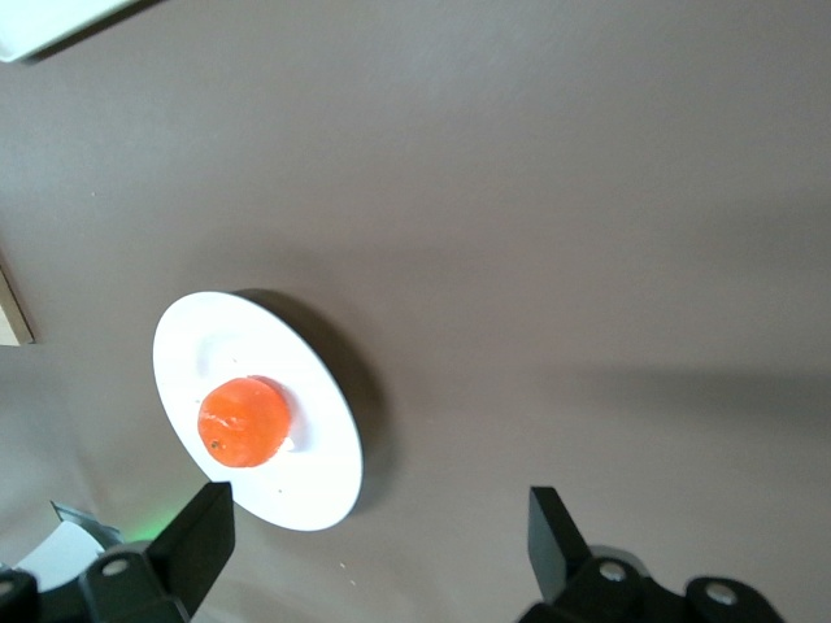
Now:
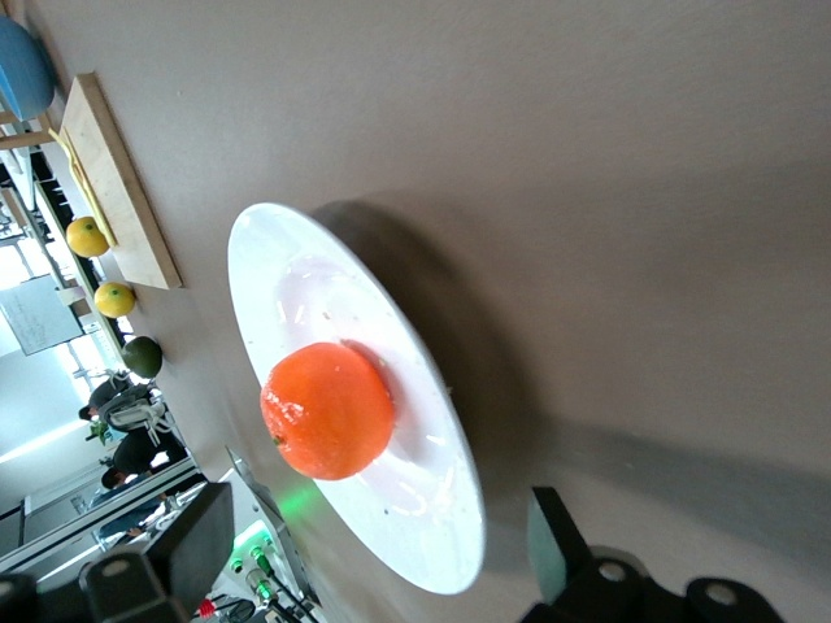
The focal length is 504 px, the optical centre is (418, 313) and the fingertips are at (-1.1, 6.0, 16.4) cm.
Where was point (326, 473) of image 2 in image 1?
[251, 460]
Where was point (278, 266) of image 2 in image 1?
[203, 330]
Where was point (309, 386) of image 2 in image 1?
[241, 405]
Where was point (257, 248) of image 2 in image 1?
[189, 319]
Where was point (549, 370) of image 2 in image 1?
[392, 380]
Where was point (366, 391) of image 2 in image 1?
[276, 406]
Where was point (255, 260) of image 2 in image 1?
[183, 326]
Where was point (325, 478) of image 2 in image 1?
[248, 465]
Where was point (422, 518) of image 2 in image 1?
[311, 484]
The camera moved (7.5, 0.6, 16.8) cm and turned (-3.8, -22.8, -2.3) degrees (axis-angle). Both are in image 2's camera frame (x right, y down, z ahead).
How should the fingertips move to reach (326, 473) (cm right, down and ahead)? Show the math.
Same point in image 1: (251, 460)
Lens distortion: small
Without the rotation = (251, 460) rotated by (3.8, 22.8, 2.3) degrees = (454, 415)
Disparity in x = 454 - 326 = 128 px
Pixels from centre = 454 - 418 = 36 px
Depth = (focal length * move right - pixels from centre * move ahead) / disparity = (504 * 7.5 - 36 * 16.8) / 128 = (3780 - 604.8) / 128 = 3175.2 / 128 = 24.8 cm
Right of the camera = (x - centre x) * depth / focal length = (326 - 418) * 24.8 / 504 = -4.5 cm
Down from the camera = (y - centre y) * depth / focal length = (473 - 313) * 24.8 / 504 = 7.9 cm
From the fingertips = (right, down, depth) - fingertips = (-4.5, 7.9, 24.8) - (-1.1, 6.0, 16.4) = (-3.4, 1.9, 8.4) cm
Between the fingers? no
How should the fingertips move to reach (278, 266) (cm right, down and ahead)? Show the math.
Same point in image 1: (203, 330)
Lens distortion: small
Without the rotation = (203, 330) rotated by (3.8, 22.8, 2.3) degrees = (416, 292)
Disparity in x = 416 - 278 = 138 px
Pixels from centre = 416 - 418 = -2 px
Depth = (focal length * move right - pixels from centre * move ahead) / disparity = (504 * 7.5 - (-2) * 16.8) / 138 = (3780 - (-33.6)) / 138 = 3813.6 / 138 = 27.6 cm
Right of the camera = (x - centre x) * depth / focal length = (278 - 418) * 27.6 / 504 = -7.7 cm
Down from the camera = (y - centre y) * depth / focal length = (266 - 313) * 27.6 / 504 = -2.6 cm
From the fingertips = (right, down, depth) - fingertips = (-7.7, -2.6, 27.6) - (-1.1, 6.0, 16.4) = (-6.6, -8.6, 11.2) cm
Between the fingers? no
